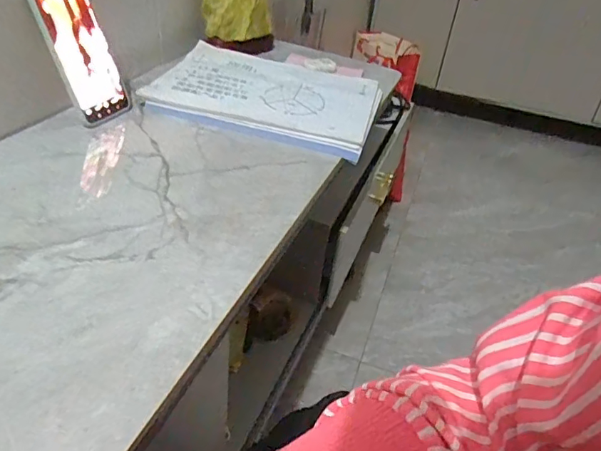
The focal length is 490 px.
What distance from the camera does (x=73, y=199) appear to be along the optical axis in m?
0.48

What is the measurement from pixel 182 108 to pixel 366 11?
135.0cm

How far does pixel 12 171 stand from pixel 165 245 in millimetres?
194

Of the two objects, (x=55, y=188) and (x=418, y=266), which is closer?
(x=55, y=188)

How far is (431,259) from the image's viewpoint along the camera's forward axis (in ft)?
4.28

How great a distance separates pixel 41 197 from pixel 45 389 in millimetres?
218

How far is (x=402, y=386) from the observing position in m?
0.30

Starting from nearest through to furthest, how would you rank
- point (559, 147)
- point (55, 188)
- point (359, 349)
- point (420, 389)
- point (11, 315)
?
1. point (420, 389)
2. point (11, 315)
3. point (55, 188)
4. point (359, 349)
5. point (559, 147)

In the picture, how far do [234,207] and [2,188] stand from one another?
218 mm

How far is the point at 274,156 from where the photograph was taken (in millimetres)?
590

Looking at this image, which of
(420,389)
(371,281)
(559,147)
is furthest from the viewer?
(559,147)

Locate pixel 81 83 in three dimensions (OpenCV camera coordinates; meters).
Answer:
(-0.253, -0.165, 0.576)

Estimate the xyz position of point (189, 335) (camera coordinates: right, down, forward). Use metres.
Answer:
(-0.081, 0.081, 0.365)

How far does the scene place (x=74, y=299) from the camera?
1.247ft

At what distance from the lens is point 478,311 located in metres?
1.17

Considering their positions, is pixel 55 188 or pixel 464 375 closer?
pixel 464 375

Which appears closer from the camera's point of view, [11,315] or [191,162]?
[11,315]

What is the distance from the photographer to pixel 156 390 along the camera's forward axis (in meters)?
0.32

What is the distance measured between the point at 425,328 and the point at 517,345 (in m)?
0.84

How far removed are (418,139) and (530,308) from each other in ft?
5.48

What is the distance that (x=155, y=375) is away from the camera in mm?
334

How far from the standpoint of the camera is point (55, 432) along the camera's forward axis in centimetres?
29.6

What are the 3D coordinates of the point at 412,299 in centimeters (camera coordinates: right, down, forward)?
(27.1, 17.9, 119.0)
